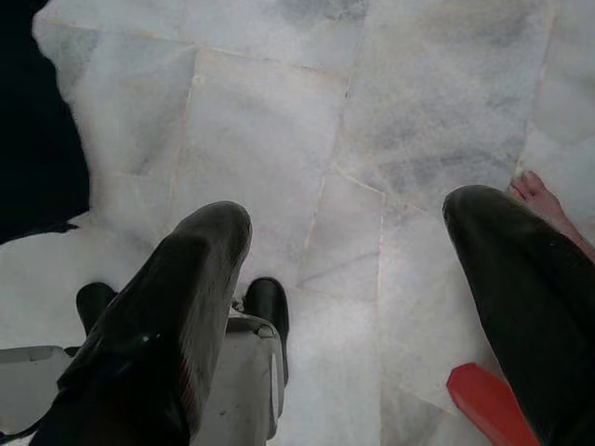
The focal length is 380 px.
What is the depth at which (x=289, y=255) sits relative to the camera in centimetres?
64.0

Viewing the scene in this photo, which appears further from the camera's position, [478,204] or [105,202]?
[105,202]

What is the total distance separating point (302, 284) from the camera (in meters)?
0.638

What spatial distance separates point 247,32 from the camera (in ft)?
2.124

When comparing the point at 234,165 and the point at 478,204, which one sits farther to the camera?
the point at 234,165

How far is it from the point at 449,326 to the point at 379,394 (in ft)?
0.561

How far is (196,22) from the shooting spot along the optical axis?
2.113 ft

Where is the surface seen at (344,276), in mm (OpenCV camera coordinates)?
(77, 99, 643)

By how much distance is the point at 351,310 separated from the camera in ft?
2.123

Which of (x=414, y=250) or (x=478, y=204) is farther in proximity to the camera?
(x=414, y=250)

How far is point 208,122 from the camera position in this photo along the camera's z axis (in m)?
0.652

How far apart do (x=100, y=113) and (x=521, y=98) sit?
745 millimetres

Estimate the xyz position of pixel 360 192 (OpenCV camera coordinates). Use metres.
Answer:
(0.105, -0.045, 0.650)

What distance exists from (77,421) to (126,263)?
622 mm

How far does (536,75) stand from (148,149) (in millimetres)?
706

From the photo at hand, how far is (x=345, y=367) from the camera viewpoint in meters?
0.646

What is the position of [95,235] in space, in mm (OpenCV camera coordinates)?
(-354, 29, 645)

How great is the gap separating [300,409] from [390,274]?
0.274 metres

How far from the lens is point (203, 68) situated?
64.8 centimetres

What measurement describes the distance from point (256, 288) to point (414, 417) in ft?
1.191

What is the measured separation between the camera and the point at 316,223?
644mm
